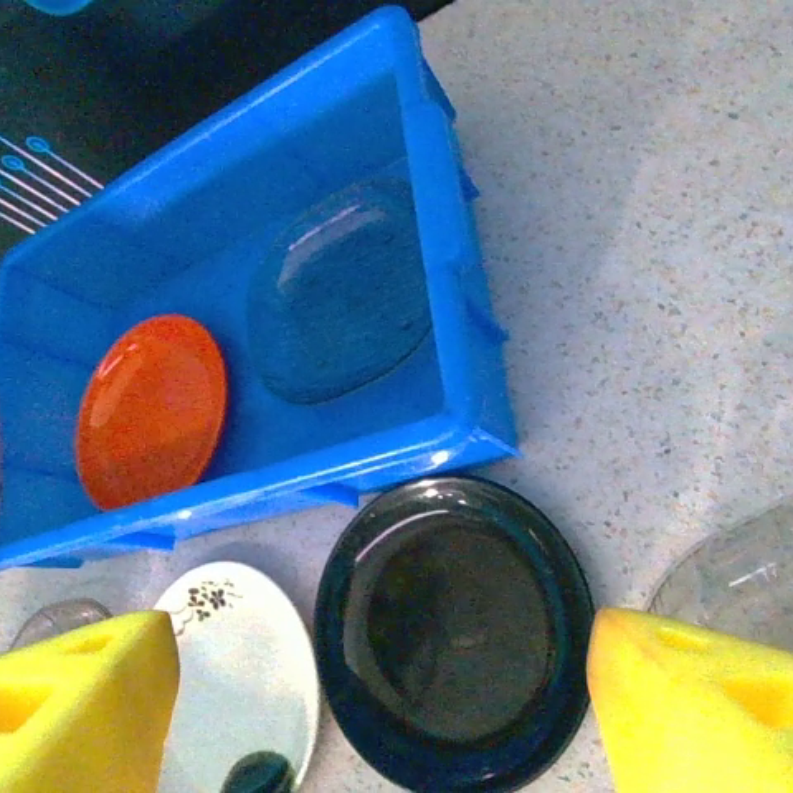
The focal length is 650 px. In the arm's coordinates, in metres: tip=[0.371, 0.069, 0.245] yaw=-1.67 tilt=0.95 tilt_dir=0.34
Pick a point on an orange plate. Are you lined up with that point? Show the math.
Orange plate: at (156, 397)
Where the gripper would land if lowered vertically: (659, 647)
Error right in the picture ≈ -0.320 m
Error up in the picture ≈ 0.180 m
Picture right, in the arm's axes = (cos(yaw), sin(yaw)) = (cos(-1.67), sin(-1.67)) = (-0.099, -0.995)
Picture up, in the arm's axes = (-sin(yaw), cos(yaw)) = (0.995, -0.099)
Move = error right × picture right + error up × picture up = -0.320 × (-0.099, -0.995) + 0.180 × (0.995, -0.099) = (0.211, 0.301) m
Target = tip + move = (0.371, 0.069) + (0.211, 0.301) = (0.582, 0.370) m
Distance to move = √(0.211² + 0.301²) = 0.368 m
Lined up (within 0.02 m)? 0.368 ≥ 0.02, so no
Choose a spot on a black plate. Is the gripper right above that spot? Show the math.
Black plate: at (456, 610)
Where the gripper would land if lowered vertically: (659, 647)
Error right in the picture ≈ -0.092 m
Error up in the picture ≈ 0.019 m
Picture right, in the arm's axes = (cos(yaw), sin(yaw)) = (cos(-1.67), sin(-1.67)) = (-0.099, -0.995)
Picture up, in the arm's axes = (-sin(yaw), cos(yaw)) = (0.995, -0.099)
Move = error right × picture right + error up × picture up = -0.092 × (-0.099, -0.995) + 0.019 × (0.995, -0.099) = (0.028, 0.090) m
Target = tip + move = (0.371, 0.069) + (0.028, 0.090) = (0.399, 0.159) m
Distance to move = √(0.028² + 0.090²) = 0.094 m
Lined up (within 0.02 m)? 0.094 ≥ 0.02, so no
